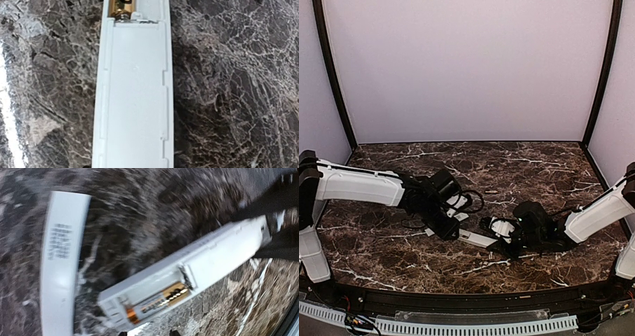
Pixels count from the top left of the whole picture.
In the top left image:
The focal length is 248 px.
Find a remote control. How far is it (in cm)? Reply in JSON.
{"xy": [132, 94], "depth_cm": 9.0}
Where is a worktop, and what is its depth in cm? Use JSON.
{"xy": [282, 94], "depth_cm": 11.6}
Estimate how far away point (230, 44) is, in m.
0.127
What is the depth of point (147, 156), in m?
0.081
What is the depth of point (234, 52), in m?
0.125
